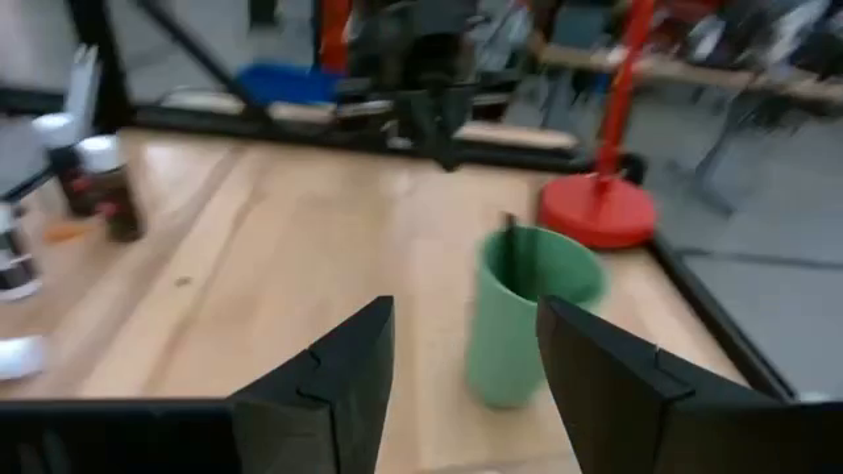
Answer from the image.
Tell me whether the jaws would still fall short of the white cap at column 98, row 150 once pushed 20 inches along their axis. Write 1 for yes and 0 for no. 0
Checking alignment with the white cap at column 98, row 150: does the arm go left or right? Left.
